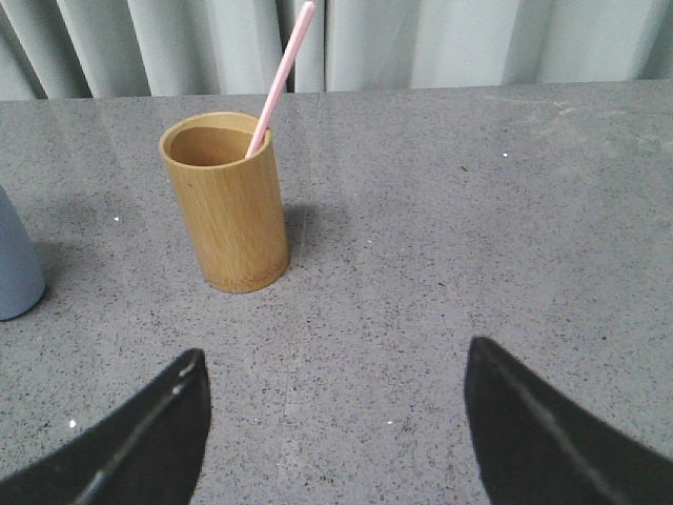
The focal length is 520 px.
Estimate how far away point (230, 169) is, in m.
0.354
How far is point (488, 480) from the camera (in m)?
0.102
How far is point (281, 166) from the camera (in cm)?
58.0
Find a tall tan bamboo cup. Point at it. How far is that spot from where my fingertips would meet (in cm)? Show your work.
Where the fingertips would meet: pixel (346, 382), depth ≈ 11.7 cm
Tall tan bamboo cup: pixel (227, 194), depth ≈ 36.6 cm
Forward = object depth − fingertip depth = 36.6 − 11.7 = 24.9 cm
Right of the fingertips ≈ -7.7 cm
Down from the fingertips ≈ -6.5 cm
Distance = √(forward² + right² + down²) = √(24.9² + (-7.7)² + (-6.5)²) = 26.9 cm
